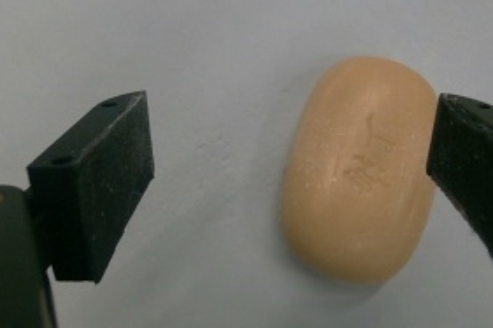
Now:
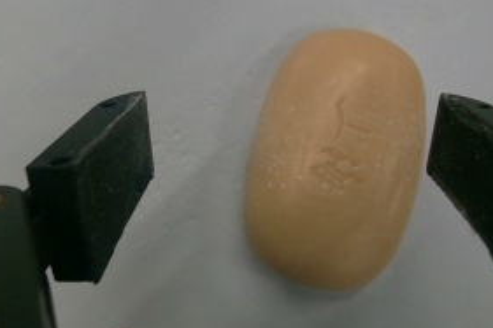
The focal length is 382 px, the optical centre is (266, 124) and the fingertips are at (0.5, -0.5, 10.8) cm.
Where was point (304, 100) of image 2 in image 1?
[338, 114]
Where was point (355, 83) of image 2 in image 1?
[382, 102]
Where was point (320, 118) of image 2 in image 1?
[352, 130]
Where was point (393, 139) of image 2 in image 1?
[415, 151]
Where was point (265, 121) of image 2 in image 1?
[303, 131]
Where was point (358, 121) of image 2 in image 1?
[385, 134]
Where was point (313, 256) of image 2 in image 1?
[343, 250]
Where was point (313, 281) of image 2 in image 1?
[342, 273]
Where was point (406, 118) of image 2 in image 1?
[425, 134]
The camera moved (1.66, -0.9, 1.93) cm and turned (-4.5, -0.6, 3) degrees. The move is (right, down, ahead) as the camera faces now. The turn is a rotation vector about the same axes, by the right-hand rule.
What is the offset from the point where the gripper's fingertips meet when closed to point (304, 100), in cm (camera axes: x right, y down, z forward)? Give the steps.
Match in image 1: (338, 114)
Lens distortion: small
Corrected for the turn = (338, 114) rotated by (4.5, 0.6, -3) degrees = (341, 80)
Parallax in x = 341 - 304 = 37 px
Pixels from centre = 341 - 266 = 75 px
Depth = (focal length * move right - pixels from centre * move ahead) / parallax = (382 * 1.66 - 75 * 1.93) / 37 = (634.12 - 144.75) / 37 = 489.37 / 37 = 13.2 cm
Right of the camera = (x - centre x) * depth / focal length = (304 - 266) * 13.2 / 382 = 1.3 cm
Down from the camera = (y - centre y) * depth / focal length = (100 - 124) * 13.2 / 382 = -0.8 cm
From the fingertips = (right, down, depth) - fingertips = (1.3, -0.8, 13.2) - (0.5, -0.5, 10.8) = (0.8, -0.3, 2.4) cm
Between the fingers? no
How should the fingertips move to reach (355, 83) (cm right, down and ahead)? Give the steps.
Match in image 1: (382, 102)
Lens distortion: small
Corrected for the turn = (382, 102) rotated by (4.5, 0.6, -3) degrees = (385, 65)
Parallax in x = 385 - 355 = 30 px
Pixels from centre = 385 - 266 = 119 px
Depth = (focal length * move right - pixels from centre * move ahead) / parallax = (382 * 1.66 - 119 * 1.93) / 30 = (634.12 - 229.67) / 30 = 404.45 / 30 = 13.5 cm
Right of the camera = (x - centre x) * depth / focal length = (355 - 266) * 13.5 / 382 = 3.1 cm
Down from the camera = (y - centre y) * depth / focal length = (83 - 124) * 13.5 / 382 = -1.4 cm
From the fingertips = (right, down, depth) - fingertips = (3.1, -1.4, 13.5) - (0.5, -0.5, 10.8) = (2.6, -0.9, 2.7) cm
Between the fingers? no
